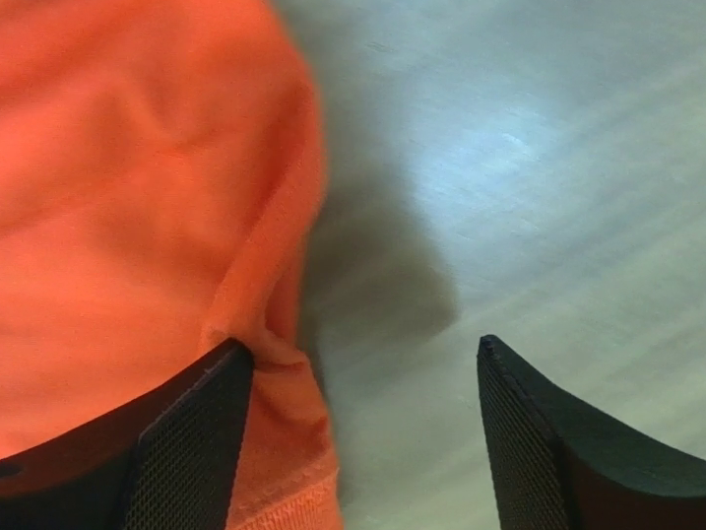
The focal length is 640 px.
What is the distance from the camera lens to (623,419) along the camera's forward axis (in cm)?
18.6

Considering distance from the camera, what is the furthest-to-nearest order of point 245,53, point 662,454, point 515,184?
point 515,184 > point 245,53 > point 662,454

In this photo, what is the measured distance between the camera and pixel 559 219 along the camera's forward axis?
0.520 feet

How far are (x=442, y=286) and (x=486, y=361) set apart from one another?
3.3cm

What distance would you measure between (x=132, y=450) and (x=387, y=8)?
10.0cm

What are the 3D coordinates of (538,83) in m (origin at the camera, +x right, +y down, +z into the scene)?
(0.042, -0.042, 0.145)

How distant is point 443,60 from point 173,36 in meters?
0.06

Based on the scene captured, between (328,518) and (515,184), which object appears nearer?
(515,184)

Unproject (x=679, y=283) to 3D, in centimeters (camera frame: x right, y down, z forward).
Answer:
(8.9, 0.5, 17.1)

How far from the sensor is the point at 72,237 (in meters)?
0.14

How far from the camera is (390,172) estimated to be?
0.487ft

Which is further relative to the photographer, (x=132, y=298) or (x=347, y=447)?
(x=347, y=447)

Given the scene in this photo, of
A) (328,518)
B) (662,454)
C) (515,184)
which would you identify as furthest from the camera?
(328,518)

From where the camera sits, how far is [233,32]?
12.9 cm

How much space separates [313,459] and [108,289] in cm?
6.6

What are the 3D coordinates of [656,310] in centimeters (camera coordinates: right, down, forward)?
(8.4, 1.3, 17.3)

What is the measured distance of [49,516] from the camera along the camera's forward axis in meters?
0.06

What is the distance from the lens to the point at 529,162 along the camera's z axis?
0.498ft

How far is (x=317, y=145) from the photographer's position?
13.9 cm

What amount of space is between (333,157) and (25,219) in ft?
0.22

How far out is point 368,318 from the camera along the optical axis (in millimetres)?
162
